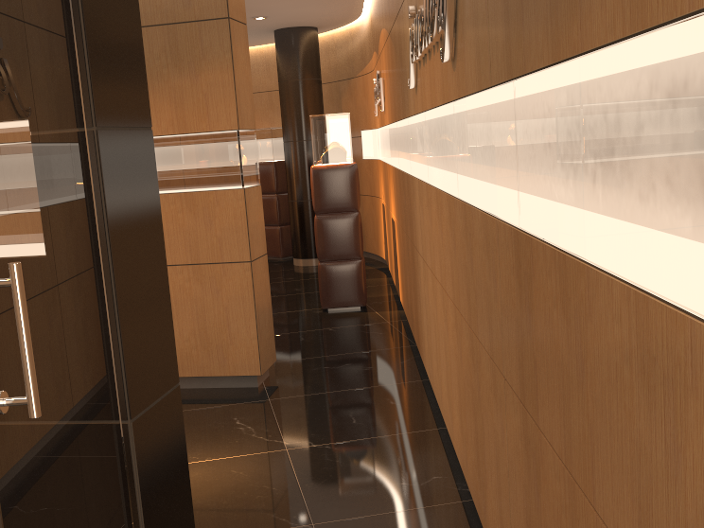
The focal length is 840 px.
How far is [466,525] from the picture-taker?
3.72m

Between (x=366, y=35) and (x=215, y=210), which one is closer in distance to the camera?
(x=215, y=210)

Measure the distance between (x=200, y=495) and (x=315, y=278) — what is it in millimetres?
6663

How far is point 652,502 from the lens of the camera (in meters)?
1.38

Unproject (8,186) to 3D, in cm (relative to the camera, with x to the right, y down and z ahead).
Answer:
(-74, -17, 182)

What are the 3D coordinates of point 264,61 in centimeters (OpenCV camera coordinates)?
(-140, -323, 1345)

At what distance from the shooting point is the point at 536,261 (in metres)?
2.12

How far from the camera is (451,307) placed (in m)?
4.02

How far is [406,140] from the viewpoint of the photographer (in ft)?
20.4

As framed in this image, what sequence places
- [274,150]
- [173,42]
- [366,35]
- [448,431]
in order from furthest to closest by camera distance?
[274,150]
[366,35]
[173,42]
[448,431]

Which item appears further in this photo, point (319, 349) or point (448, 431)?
point (319, 349)

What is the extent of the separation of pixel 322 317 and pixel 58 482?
253 inches

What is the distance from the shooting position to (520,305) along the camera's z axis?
7.71ft

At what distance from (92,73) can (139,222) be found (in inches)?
19.4

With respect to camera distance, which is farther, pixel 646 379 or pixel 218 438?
pixel 218 438

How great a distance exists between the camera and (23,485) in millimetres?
1769

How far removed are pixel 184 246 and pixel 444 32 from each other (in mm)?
3228

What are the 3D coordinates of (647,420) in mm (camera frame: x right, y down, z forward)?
(483, 256, 1372)

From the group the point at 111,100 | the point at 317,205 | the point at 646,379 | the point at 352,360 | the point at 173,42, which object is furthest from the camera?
the point at 317,205

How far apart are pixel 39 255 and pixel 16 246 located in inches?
5.1

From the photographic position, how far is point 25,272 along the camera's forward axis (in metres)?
1.87

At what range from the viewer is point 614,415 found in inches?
61.0

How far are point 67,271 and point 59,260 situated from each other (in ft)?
0.21
